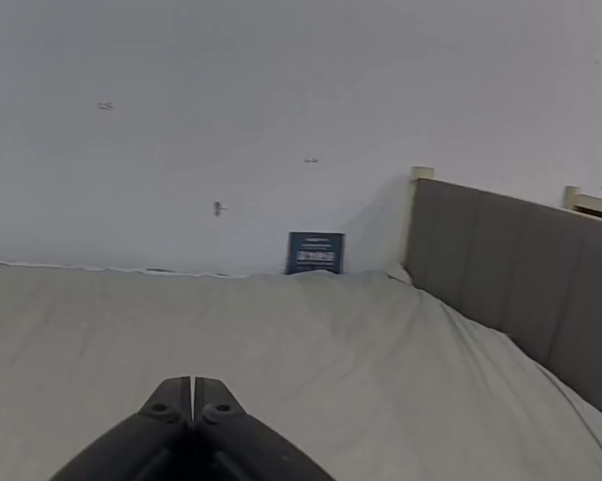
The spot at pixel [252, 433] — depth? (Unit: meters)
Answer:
0.082 meters from the camera.
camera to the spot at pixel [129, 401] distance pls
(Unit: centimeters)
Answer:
About 50.9 centimeters from the camera.
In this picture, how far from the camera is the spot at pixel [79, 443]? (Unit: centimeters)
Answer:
Its depth is about 40.5 centimeters.
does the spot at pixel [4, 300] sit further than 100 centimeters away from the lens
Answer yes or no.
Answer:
No.
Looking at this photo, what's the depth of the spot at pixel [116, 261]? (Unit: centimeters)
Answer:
The camera is 110.2 centimeters from the spot at pixel [116, 261].
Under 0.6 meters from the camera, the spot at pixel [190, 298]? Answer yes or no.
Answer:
No.
